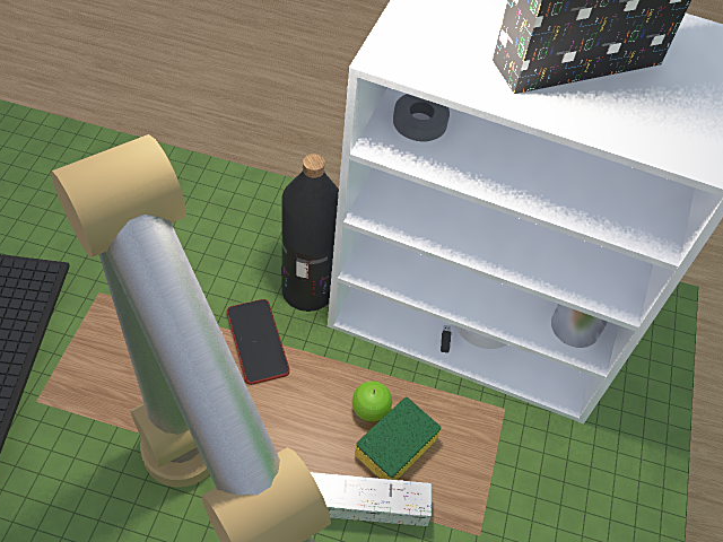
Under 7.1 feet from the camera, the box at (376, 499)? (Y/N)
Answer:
Y
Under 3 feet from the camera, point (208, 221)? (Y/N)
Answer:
N
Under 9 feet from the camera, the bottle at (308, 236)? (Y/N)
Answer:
Y
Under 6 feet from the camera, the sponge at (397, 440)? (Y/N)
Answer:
Y
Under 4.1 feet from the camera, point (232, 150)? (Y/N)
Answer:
N
